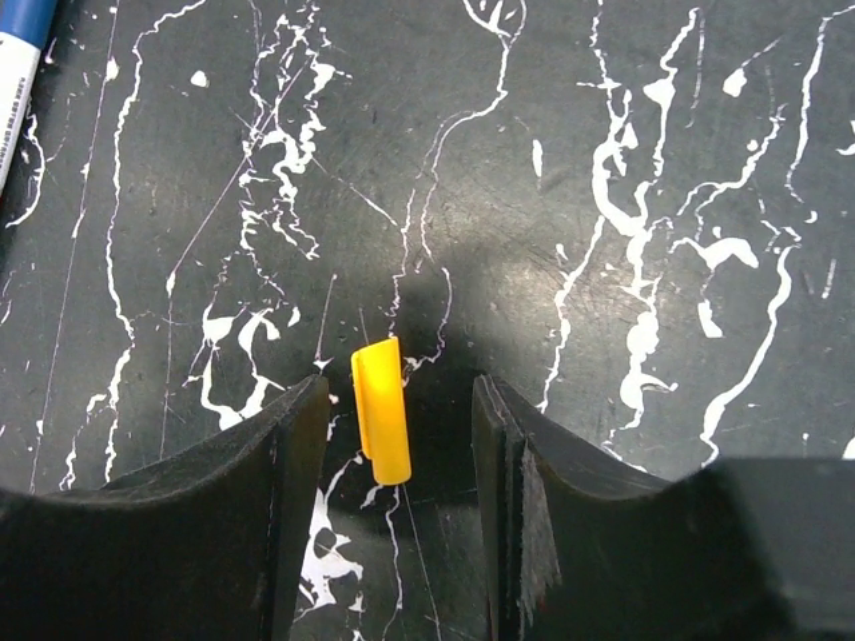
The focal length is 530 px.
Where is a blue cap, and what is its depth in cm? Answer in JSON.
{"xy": [28, 20], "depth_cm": 14.6}
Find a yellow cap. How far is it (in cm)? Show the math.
Location: (378, 383)
Edges: (374, 344), (388, 484)
Apparent span = sqrt((388 - 374)^2 + (484 - 344)^2) = 141 px
Real span: about 4.0 cm
Depth = focal length * real span / apparent span = 530 * 4.0 / 141 = 15.0 cm
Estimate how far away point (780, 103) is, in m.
0.15
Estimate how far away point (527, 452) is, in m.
0.09
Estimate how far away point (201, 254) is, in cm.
15.8
